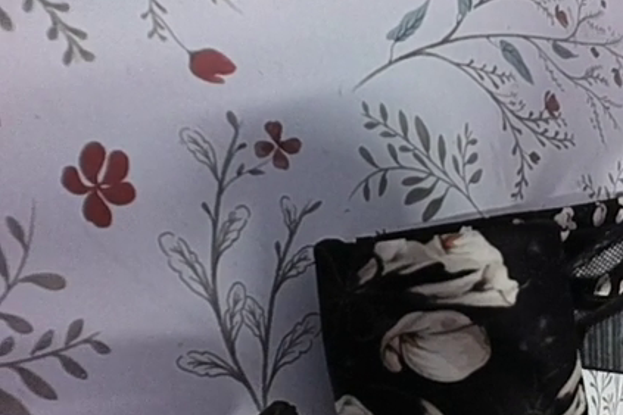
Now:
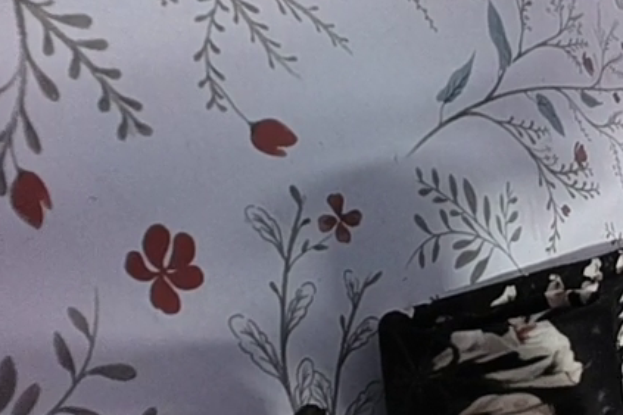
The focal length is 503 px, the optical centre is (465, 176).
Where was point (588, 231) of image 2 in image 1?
[561, 181]
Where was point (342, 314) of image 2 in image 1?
[278, 240]
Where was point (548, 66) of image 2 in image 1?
[515, 15]
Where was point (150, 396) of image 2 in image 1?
[79, 308]
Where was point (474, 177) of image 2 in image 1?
[428, 115]
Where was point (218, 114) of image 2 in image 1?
[159, 43]
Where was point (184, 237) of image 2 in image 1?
[119, 155]
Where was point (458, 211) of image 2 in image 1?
[409, 147]
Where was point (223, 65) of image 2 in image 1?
[165, 0]
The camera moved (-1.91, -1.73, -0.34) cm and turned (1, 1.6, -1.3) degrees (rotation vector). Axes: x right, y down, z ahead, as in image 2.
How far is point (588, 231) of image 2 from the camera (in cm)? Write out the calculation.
Same point in image 1: (561, 181)
Lens distortion: small
With the camera's turn undone = (561, 181) rotated by (-1, -1.6, 1.3) degrees = (546, 192)
Parallax in x = 546 - 588 = -42 px
Pixels from centre = 546 - 465 = 81 px
Depth = (focal length * move right - pixels from centre * move ahead) / parallax = (503 * (-1.91) - 81 * (-0.34)) / (-42) = (-960.73 - (-27.54)) / (-42) = -933.19 / (-42) = 22.2 cm
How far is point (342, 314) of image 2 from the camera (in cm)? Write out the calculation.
Same point in image 1: (278, 240)
Lens distortion: too large to triangulate
Depth by eye ≈ 11.8 cm
